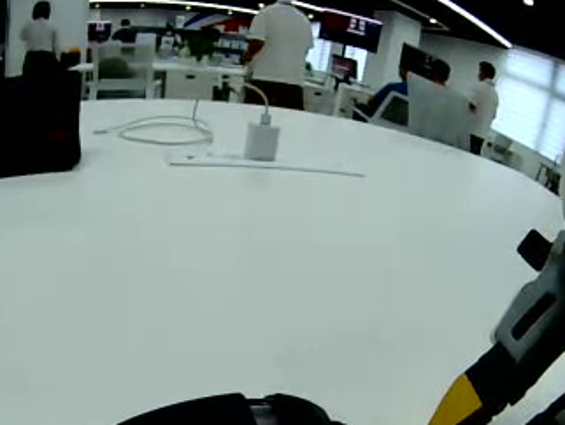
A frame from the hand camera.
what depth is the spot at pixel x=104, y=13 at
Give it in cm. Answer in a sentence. From the viewpoint of this photo, the spot at pixel x=104, y=13 is 509.6 centimeters away.
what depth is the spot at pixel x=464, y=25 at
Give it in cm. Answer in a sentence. From the viewpoint of this photo, the spot at pixel x=464, y=25 is 496.9 centimeters away.
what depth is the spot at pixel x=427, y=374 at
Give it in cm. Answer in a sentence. From the viewpoint of this photo, the spot at pixel x=427, y=374 is 20.6 centimeters away.
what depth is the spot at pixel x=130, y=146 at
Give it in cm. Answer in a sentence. From the viewpoint of this photo, the spot at pixel x=130, y=146 is 49.9 centimeters away.
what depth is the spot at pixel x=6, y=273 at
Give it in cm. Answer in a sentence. From the viewpoint of this photo, the spot at pixel x=6, y=273 is 20.6 centimeters away.
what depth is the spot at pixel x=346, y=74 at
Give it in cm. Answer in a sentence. From the viewpoint of this photo, the spot at pixel x=346, y=74 is 356.0 centimeters away.
